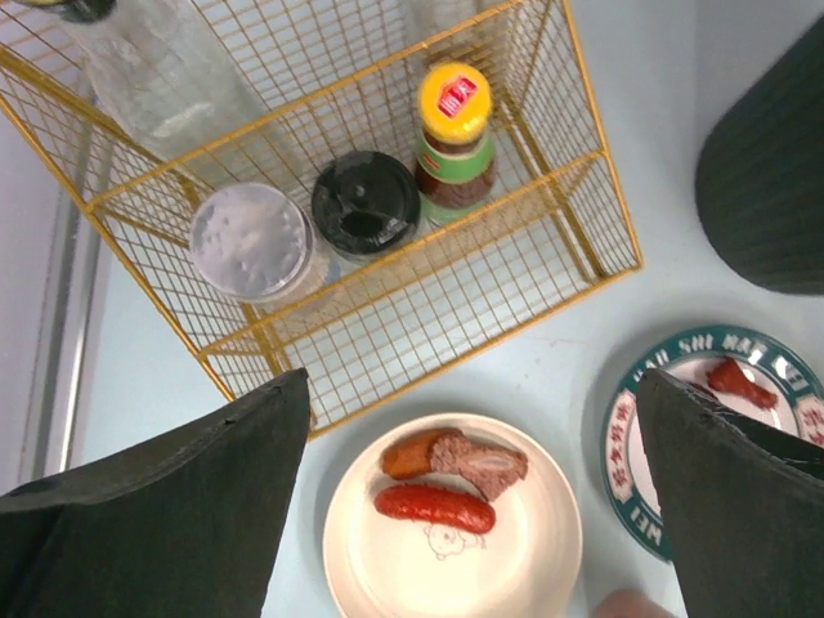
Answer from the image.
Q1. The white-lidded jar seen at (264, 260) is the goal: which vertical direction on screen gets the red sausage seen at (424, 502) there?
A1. up

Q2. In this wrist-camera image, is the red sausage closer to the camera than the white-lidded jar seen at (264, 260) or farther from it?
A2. farther

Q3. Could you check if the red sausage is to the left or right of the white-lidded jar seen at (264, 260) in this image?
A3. right

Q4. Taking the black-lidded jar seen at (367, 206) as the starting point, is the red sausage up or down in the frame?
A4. down

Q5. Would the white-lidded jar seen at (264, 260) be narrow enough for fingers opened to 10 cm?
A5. yep

